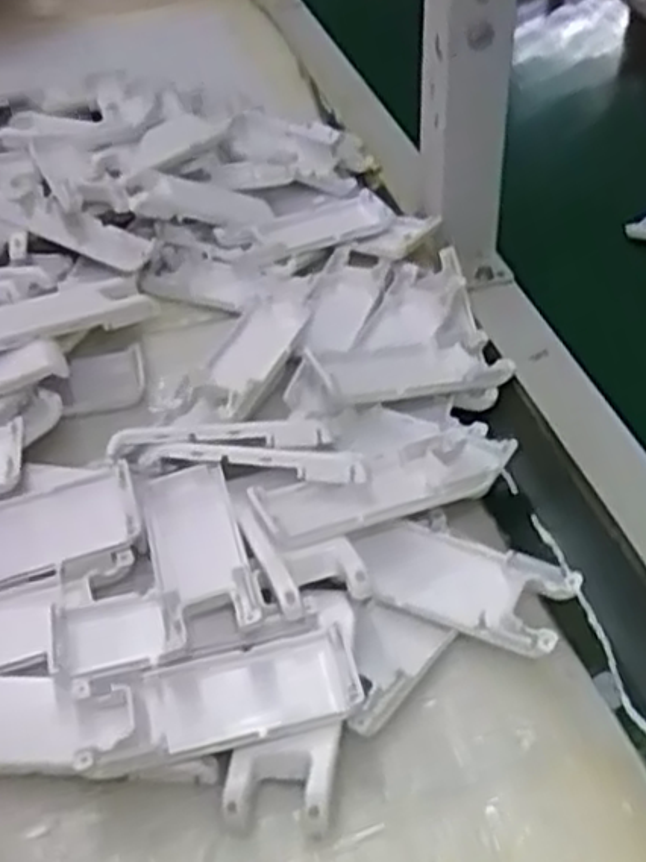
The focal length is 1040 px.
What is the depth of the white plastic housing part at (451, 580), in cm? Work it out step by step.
Edges: (360, 561), (557, 634)
Actual span ≈ 8.8 cm
Apparent span = √((557 − 360)² + (634 − 561)²) = 210 px
Depth = focal length × actual span ÷ apparent span = 1040 × 8.8 ÷ 210 = 43.6 cm
